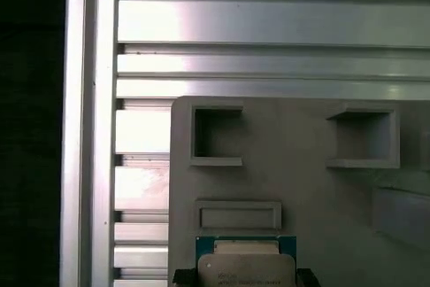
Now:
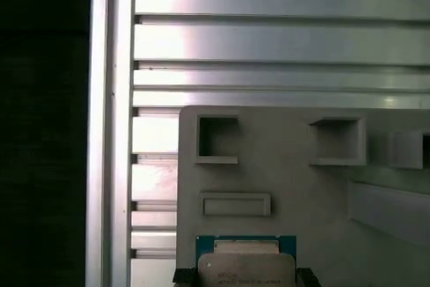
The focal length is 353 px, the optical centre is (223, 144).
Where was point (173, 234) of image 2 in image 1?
[164, 250]
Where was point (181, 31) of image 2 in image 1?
[174, 8]
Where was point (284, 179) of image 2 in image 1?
[297, 184]
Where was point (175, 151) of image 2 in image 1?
[167, 150]
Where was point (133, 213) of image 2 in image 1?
[116, 225]
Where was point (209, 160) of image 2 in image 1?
[207, 162]
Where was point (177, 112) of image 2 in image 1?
[169, 104]
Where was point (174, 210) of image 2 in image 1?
[166, 221]
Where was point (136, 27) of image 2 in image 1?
[121, 3]
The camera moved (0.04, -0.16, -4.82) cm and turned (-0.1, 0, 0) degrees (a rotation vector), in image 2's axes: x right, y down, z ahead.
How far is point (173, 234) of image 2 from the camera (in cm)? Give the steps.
Match in image 1: (164, 250)
Lens distortion: small
With the camera's turn undone = (164, 250) rotated by (0.1, 0, 0) degrees = (164, 249)
Shift in y = 249 - 234 = 15 px
Pixels from centre = 249 - 144 = 105 px
Depth = (focal length · move down - pixels from centre · move ahead) / shift = (353 · (-0.16) - 105 · (-4.82)) / 15 = (-56.48 - (-506.1)) / 15 = 449.62 / 15 = 30.0 cm
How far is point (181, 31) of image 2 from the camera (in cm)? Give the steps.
Match in image 1: (174, 8)
Lens distortion: small
With the camera's turn undone = (174, 8) rotated by (0.1, 0, 0) degrees = (174, 7)
Shift in y = 7 - 31 = -24 px
Pixels from centre = 7 - 144 = -137 px
Depth = (focal length · move down - pixels from centre · move ahead) / shift = (353 · (-0.16) - (-137) · (-4.82)) / (-24) = (-56.48 - 660.34) / (-24) = -716.82 / (-24) = 29.9 cm
